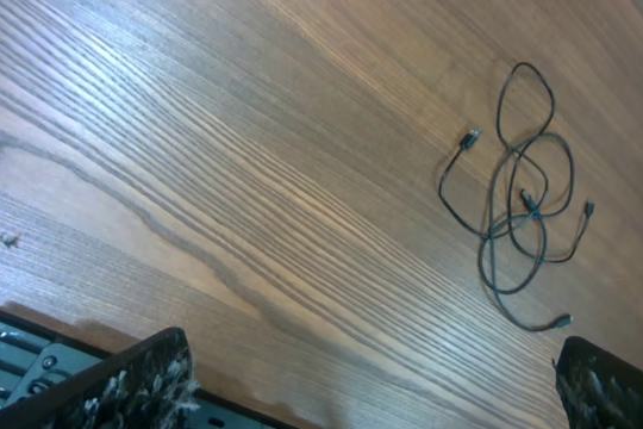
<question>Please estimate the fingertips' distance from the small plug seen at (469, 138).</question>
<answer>The gap from the gripper tips to the small plug seen at (469, 138) is around 42.0 centimeters.</answer>
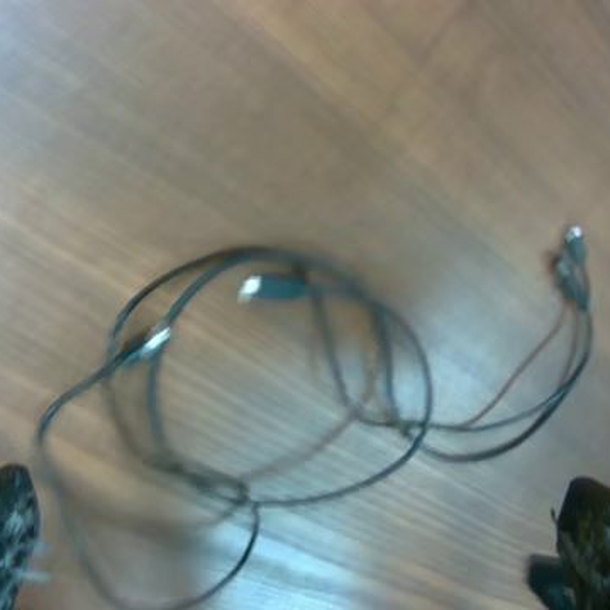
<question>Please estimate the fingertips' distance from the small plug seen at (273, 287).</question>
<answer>The gap from the gripper tips to the small plug seen at (273, 287) is around 22.4 centimeters.</answer>
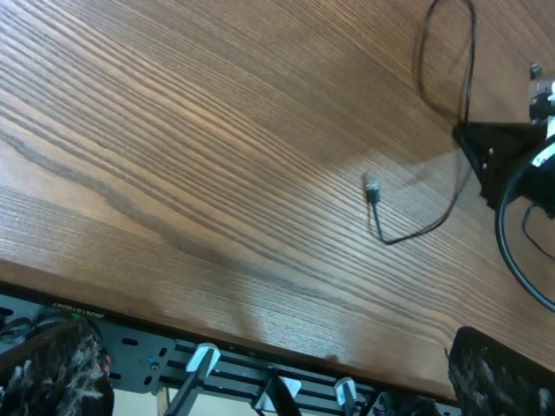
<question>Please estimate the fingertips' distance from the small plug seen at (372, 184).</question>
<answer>The gap from the gripper tips to the small plug seen at (372, 184) is around 36.3 centimeters.</answer>
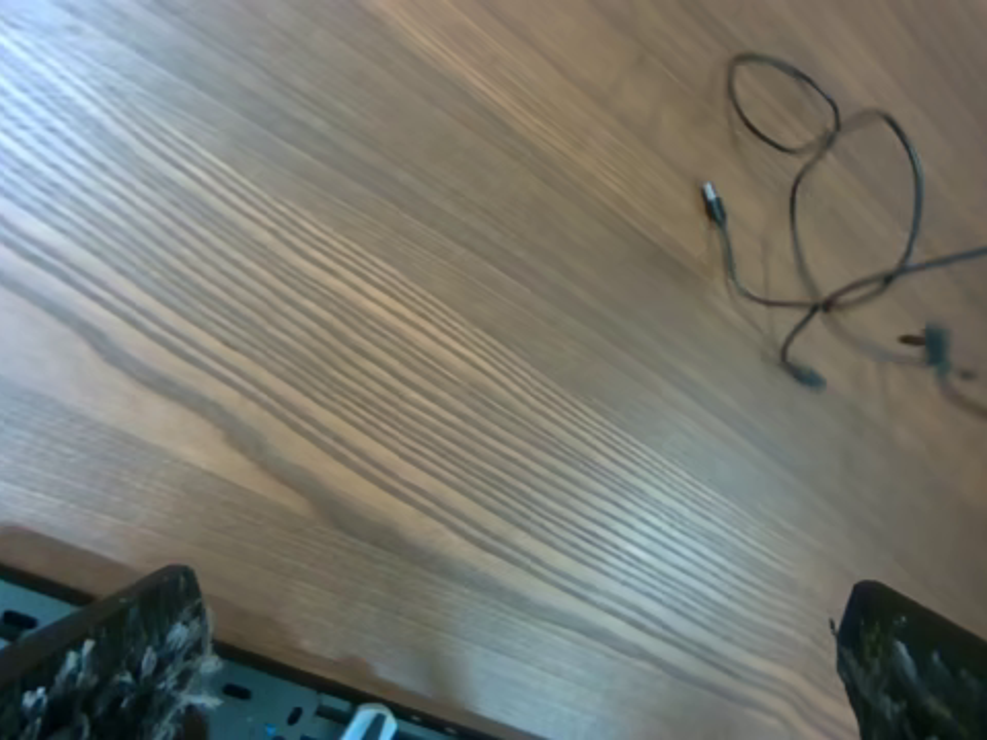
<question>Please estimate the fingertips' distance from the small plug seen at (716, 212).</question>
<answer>The gap from the gripper tips to the small plug seen at (716, 212) is around 44.0 centimeters.</answer>
